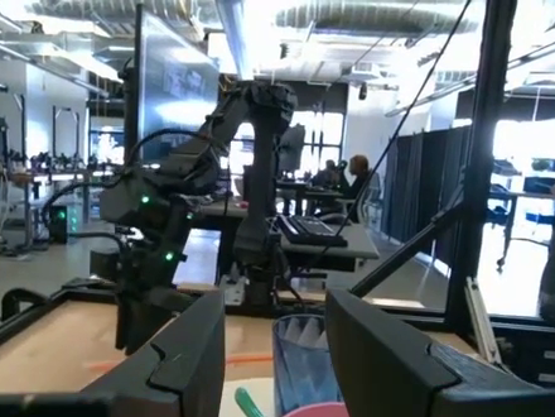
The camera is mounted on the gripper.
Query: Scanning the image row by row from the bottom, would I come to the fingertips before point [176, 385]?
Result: no
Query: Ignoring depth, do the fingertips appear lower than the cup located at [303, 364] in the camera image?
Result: no
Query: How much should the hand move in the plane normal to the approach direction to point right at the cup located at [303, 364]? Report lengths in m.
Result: 0.053 to the right; 0.190 down
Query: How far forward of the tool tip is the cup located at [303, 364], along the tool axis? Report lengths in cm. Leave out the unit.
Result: 21.9
